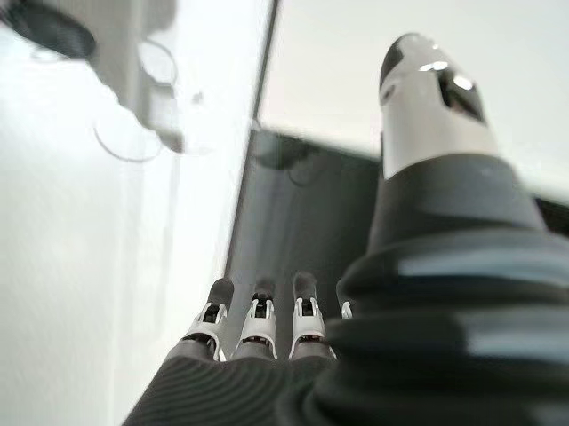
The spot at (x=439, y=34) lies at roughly 25.7 cm from the camera.
